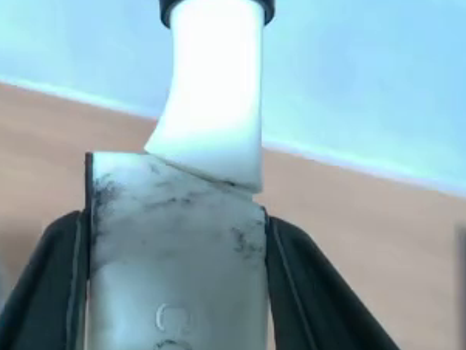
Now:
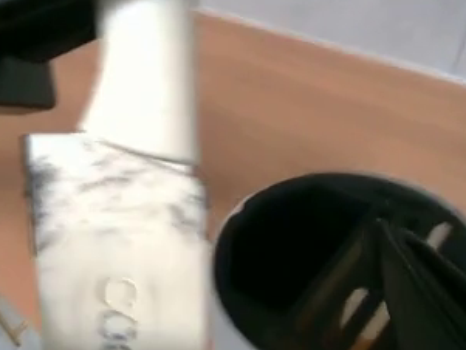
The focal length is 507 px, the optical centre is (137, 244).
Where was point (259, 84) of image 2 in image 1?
out of view
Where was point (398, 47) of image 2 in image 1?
[62, 89]
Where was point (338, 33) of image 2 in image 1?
[10, 77]
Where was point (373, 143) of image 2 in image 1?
[44, 180]
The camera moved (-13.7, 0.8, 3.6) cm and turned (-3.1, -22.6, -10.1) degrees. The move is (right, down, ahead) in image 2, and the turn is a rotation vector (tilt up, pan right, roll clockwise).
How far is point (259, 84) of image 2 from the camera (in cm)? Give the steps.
In image 1: out of view, so can't triangulate
Estimated depth ≈ 78.6 cm
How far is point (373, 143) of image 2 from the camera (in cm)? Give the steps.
In image 1: (44, 180)
Lens distortion: small
With the camera's turn undone = (44, 180) rotated by (3.1, 22.6, 10.1) degrees = (261, 153)
Disparity in x = 261 - 373 = -112 px
Pixels from centre = 261 - 137 = 124 px
Depth = (focal length × move right - pixels from centre × move ahead) / disparity = (507 × (-13.7) - 124 × 3.6) / (-112) = (-6945.9 - 446.4) / (-112) = -7392.3 / (-112) = 66.0 cm
